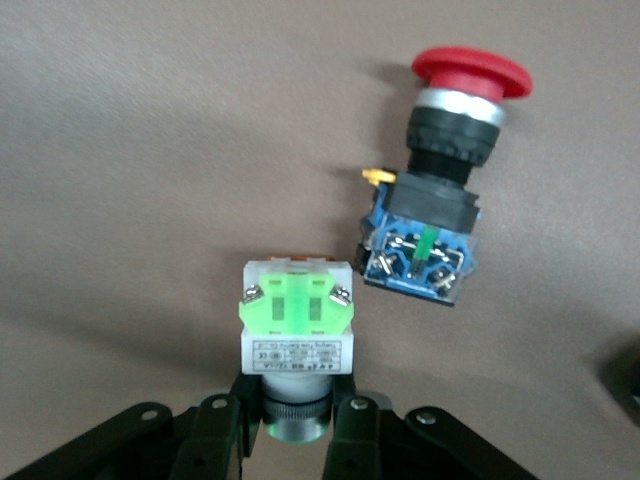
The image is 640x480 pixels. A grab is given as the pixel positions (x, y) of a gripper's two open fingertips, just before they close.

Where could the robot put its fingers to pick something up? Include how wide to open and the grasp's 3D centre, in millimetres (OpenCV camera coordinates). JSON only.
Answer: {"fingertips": [[328, 154], [490, 200]], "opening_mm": 63, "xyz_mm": [32, -24, 141]}

